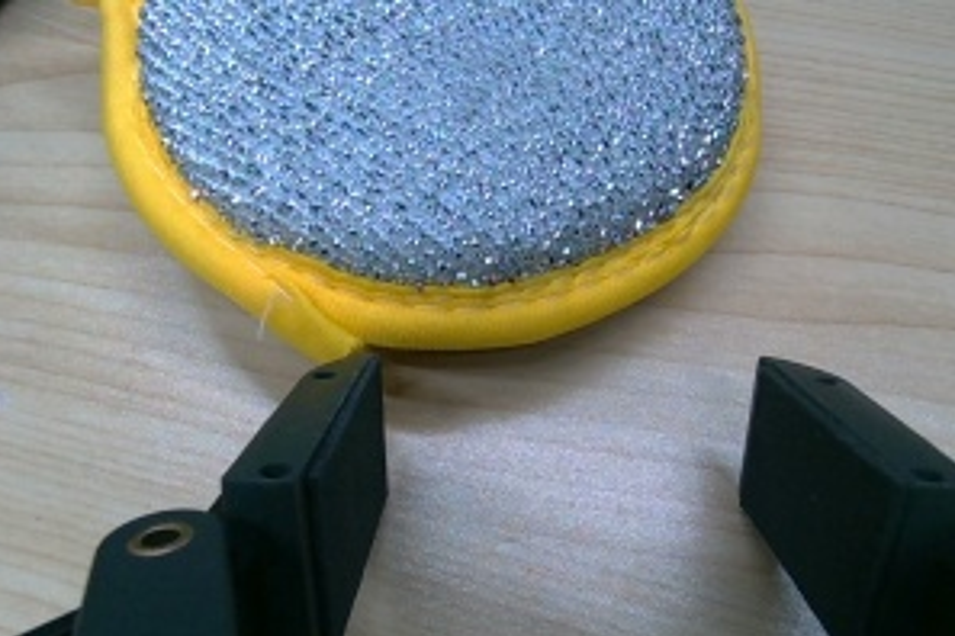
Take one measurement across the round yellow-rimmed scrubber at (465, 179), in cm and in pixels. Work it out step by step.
Actual size ≈ 10.6 cm
Edges: (123, 179), (750, 179)
Size in the image = 750 - 123 = 627 px
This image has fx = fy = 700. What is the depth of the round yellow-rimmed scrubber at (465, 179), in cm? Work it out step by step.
Depth = focal length × actual size / size in the image = 700 × 10.6 / 627 = 11.8 cm
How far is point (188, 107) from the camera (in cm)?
11.2
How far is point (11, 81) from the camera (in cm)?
15.5
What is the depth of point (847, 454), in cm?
7.3
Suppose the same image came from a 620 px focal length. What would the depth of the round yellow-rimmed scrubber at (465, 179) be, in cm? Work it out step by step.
Depth = focal length × actual size / size in the image = 620 × 10.6 / 627 = 10.5 cm
